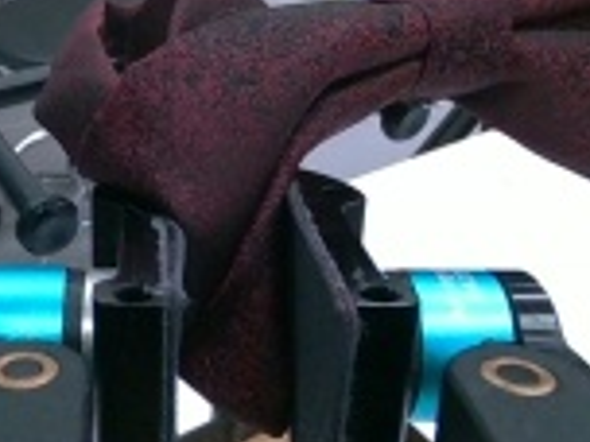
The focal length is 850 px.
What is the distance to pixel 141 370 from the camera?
81mm

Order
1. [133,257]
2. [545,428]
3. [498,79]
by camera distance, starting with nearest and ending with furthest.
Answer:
[545,428]
[133,257]
[498,79]

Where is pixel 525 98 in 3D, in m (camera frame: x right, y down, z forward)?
(0.031, -0.017, 0.122)

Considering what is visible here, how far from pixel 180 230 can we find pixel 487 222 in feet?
1.353

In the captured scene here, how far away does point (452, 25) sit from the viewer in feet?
0.366

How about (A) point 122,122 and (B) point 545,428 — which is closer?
(B) point 545,428

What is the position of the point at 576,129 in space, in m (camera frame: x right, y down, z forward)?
(0.038, -0.013, 0.124)

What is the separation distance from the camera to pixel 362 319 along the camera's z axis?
0.271 feet

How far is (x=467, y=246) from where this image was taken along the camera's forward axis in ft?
1.561

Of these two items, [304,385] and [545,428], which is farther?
[304,385]

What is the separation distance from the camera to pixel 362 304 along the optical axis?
83 millimetres

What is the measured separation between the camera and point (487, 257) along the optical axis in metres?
0.469

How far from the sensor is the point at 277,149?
0.106 m

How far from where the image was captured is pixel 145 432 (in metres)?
0.082

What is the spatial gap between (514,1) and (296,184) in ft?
0.120

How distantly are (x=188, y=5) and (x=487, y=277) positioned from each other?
6.1 centimetres

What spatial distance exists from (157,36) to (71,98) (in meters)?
0.017

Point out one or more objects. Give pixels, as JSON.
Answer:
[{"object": "bow tie", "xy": [459, 29]}]
